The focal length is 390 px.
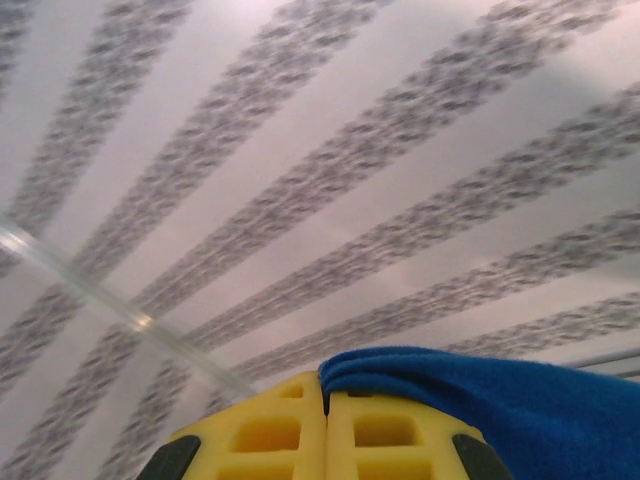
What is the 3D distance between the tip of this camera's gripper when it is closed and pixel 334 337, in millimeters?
656

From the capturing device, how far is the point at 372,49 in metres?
0.39

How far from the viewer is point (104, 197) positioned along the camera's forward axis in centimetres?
63.2

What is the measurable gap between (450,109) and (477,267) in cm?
23.2

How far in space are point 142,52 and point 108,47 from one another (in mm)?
44

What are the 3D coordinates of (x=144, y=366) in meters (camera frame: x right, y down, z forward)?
(-0.366, 0.255, 0.814)

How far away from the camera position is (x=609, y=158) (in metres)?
0.40

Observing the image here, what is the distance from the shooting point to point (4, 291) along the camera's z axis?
2.276 feet

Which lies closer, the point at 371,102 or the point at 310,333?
the point at 371,102

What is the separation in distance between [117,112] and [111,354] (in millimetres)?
494

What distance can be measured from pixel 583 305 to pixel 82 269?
88.2cm

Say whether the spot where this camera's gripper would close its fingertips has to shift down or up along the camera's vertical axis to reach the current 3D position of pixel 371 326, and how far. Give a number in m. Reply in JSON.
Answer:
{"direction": "down", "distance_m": 0.108}

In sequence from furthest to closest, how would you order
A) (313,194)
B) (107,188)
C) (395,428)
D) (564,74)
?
(107,188)
(313,194)
(564,74)
(395,428)

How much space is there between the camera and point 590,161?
1.347 feet

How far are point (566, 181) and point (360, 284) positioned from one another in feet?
1.03

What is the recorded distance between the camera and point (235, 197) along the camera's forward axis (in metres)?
0.57

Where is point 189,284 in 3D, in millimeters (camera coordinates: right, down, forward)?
(-244, 75, 734)

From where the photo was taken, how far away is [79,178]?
0.62 meters

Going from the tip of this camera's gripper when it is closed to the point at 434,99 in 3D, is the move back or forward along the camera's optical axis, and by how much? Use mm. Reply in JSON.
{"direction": "forward", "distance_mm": 317}

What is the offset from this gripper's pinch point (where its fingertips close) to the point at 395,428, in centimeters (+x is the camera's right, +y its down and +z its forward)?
(1.3, -0.2, -2.2)

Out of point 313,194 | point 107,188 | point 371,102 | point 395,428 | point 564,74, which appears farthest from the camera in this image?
point 107,188

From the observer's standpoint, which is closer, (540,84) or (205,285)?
(540,84)

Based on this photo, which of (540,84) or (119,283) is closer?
(540,84)

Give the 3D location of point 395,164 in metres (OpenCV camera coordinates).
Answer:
(0.090, -0.095, 0.471)

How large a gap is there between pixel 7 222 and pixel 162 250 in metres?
0.32

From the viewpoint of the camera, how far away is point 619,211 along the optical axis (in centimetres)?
43.8

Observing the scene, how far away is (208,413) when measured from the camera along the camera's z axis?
2.858 ft
